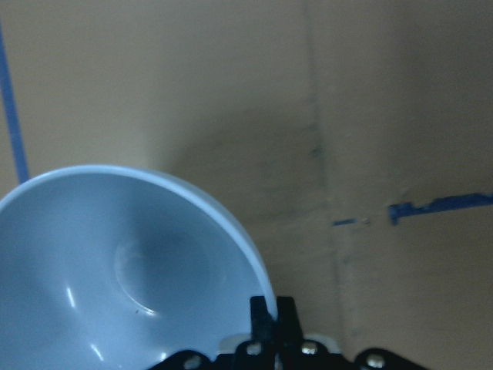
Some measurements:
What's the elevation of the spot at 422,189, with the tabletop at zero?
about 0 millimetres

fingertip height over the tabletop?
about 115 millimetres

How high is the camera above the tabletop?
about 269 millimetres

